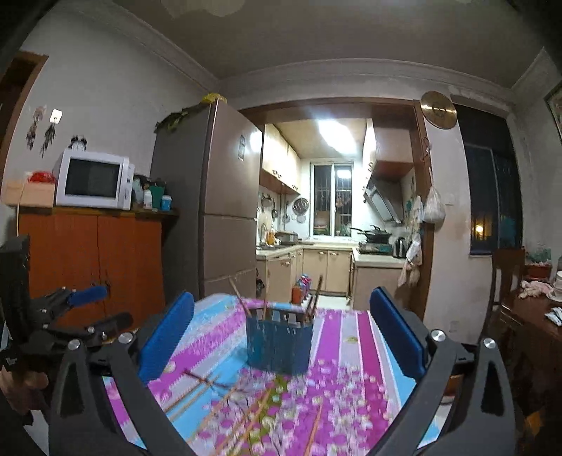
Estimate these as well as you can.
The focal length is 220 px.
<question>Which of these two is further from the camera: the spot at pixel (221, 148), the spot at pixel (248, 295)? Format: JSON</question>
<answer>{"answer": "spot at pixel (248, 295)"}</answer>
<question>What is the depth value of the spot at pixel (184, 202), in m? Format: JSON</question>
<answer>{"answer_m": 1.1}</answer>
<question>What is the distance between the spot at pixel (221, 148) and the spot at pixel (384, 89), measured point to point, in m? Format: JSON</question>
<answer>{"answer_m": 1.4}</answer>
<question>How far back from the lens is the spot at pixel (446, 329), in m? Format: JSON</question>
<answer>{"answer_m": 1.2}</answer>
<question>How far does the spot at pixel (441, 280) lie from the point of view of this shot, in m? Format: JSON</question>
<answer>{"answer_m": 1.2}</answer>
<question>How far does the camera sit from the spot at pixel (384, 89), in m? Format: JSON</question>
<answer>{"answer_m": 1.4}</answer>
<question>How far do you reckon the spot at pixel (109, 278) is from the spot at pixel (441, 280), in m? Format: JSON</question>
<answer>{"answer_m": 2.0}</answer>
